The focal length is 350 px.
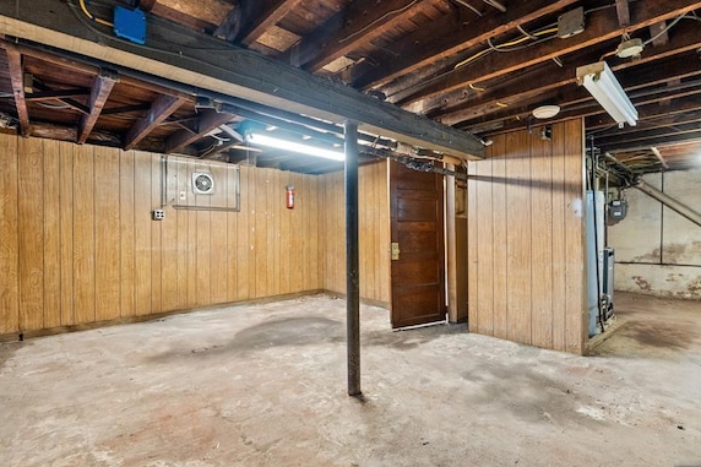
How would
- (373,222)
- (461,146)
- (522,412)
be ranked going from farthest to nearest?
(373,222), (461,146), (522,412)

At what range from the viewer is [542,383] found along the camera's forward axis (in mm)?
2746

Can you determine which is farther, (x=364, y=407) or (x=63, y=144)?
(x=63, y=144)

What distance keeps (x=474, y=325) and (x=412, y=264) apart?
1042 mm

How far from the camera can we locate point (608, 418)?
2200 mm

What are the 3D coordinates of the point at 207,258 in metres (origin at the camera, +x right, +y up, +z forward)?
(-2.22, -0.39, 5.54)

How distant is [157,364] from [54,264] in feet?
7.27

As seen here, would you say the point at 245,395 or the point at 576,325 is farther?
the point at 576,325

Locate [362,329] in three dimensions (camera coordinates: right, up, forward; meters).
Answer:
(0.15, -1.22, 4.44)

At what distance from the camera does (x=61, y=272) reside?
4.35 metres

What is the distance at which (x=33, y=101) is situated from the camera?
10.2ft

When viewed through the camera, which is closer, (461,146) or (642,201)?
(461,146)

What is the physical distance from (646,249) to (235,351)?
7.43m

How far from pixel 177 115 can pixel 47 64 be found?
1.28 m

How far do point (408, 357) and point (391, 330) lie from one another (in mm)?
959

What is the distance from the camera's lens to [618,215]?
20.7ft

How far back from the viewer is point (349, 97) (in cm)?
271

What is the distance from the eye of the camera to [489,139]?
4.03 metres

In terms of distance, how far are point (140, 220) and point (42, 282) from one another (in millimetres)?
1266

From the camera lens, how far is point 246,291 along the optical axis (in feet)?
19.5

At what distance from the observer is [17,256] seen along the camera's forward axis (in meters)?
4.10

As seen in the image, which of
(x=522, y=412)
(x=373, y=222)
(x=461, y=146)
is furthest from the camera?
(x=373, y=222)

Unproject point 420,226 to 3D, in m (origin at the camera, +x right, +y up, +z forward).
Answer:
(0.92, 0.09, 4.53)
